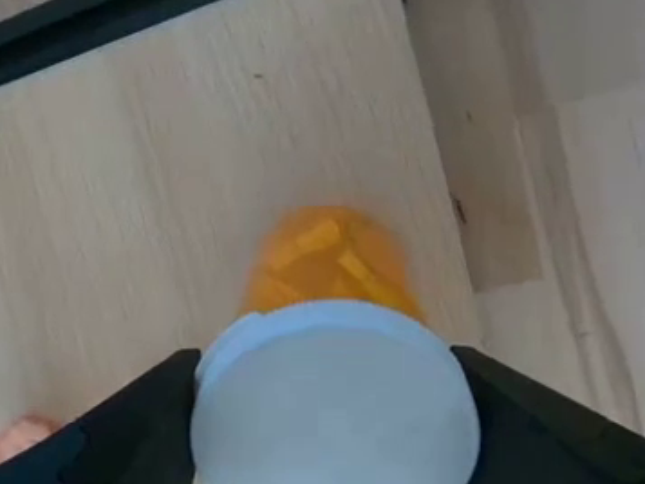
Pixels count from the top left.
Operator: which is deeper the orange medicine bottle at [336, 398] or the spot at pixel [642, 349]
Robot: the spot at pixel [642, 349]
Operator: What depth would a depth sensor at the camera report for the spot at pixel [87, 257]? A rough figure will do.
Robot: 0.17 m
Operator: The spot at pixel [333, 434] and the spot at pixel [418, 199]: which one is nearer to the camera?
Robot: the spot at pixel [333, 434]
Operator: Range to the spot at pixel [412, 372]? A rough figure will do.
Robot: 0.08 m
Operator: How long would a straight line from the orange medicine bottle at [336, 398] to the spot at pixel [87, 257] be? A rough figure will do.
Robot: 0.11 m
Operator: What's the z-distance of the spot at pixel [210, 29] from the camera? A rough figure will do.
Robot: 0.15 m
